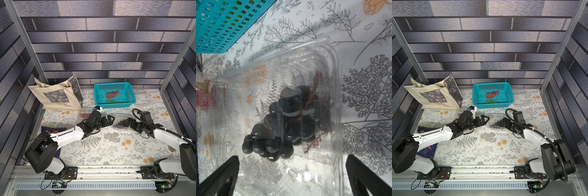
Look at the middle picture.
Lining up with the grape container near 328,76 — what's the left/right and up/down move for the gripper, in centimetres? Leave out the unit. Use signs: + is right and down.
+4, -5
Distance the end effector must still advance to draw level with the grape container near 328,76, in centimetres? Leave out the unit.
7
